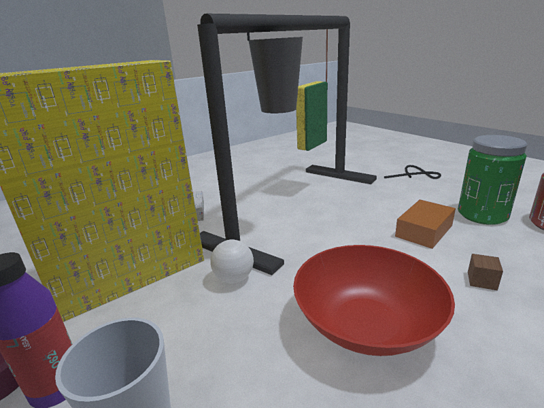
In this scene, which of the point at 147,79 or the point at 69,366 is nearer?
the point at 69,366

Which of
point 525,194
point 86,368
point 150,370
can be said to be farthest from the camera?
point 525,194

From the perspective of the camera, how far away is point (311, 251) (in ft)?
1.712

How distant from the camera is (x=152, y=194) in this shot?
0.433 meters

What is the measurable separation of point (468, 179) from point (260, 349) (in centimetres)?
42.7

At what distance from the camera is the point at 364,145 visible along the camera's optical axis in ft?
3.255

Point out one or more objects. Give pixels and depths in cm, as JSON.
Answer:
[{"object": "ball", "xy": [232, 261], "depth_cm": 43.2}, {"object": "bowl", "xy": [373, 299], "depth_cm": 41.5}, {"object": "cube", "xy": [485, 271], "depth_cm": 41.7}]

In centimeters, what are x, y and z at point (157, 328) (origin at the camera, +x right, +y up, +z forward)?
(-8.7, -9.5, 26.3)

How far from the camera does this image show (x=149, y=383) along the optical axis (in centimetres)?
23.2

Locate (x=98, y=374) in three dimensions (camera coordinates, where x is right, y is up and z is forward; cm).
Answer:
(-13.6, -13.3, 27.1)

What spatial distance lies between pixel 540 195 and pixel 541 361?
11.78 inches

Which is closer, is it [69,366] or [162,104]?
[69,366]

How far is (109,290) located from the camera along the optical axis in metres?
0.438

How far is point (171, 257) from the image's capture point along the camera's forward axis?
0.477 meters

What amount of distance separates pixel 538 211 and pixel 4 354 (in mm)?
689

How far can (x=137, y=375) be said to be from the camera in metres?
0.291

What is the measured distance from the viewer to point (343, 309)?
15.87 inches

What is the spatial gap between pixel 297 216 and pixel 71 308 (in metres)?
0.368
